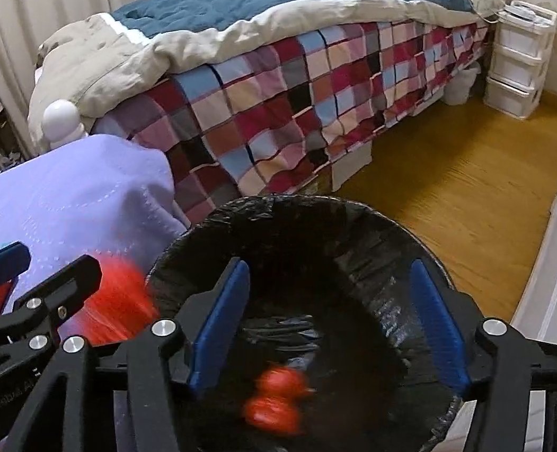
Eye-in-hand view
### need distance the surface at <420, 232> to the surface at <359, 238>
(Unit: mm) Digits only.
756

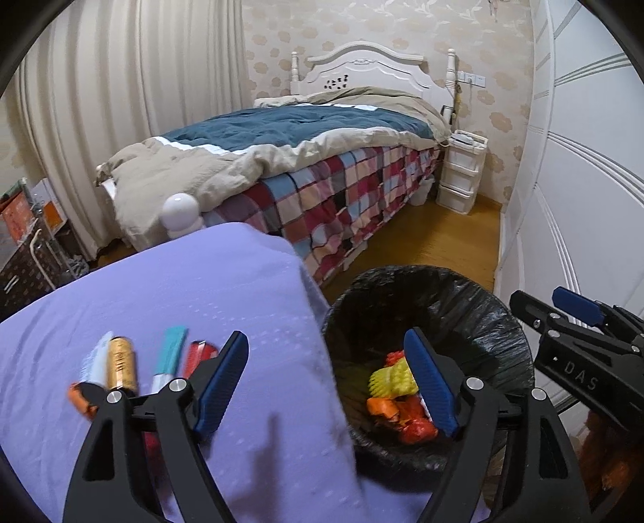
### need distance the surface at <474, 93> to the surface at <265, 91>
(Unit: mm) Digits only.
1975

